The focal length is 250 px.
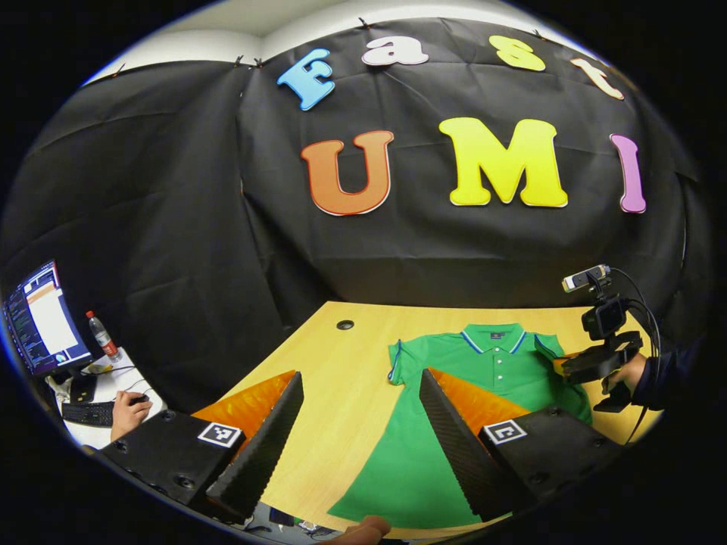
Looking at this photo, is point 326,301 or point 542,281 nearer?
point 542,281

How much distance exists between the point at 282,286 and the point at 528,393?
2.877 ft

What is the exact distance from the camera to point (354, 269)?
0.788 meters

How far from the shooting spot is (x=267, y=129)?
0.681 m

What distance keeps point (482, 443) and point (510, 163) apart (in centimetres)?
70.6

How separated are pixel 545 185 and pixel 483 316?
474 millimetres

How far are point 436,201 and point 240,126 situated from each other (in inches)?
30.45

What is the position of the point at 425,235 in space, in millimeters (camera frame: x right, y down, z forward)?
(178, -121, 677)

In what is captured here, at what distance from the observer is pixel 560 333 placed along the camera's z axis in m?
0.471

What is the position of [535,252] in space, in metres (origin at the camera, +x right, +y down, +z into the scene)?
(0.485, -0.068, 0.560)

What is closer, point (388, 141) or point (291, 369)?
point (291, 369)

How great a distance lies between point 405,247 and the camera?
70.7 cm

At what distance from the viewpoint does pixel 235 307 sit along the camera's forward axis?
777mm

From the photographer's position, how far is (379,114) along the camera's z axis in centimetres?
60.9

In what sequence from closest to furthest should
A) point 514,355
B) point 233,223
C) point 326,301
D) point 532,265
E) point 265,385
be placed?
point 265,385
point 514,355
point 532,265
point 233,223
point 326,301

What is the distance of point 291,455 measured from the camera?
0.276 metres

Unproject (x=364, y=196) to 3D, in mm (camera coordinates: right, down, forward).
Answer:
(3, -263, 703)

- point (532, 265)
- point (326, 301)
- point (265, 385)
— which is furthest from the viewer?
point (326, 301)

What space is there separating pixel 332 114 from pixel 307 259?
0.586 m

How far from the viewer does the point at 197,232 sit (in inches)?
24.93

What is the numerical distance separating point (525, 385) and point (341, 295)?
67.2cm

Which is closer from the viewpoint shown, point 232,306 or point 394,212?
point 394,212

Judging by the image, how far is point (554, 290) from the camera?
22.51 inches
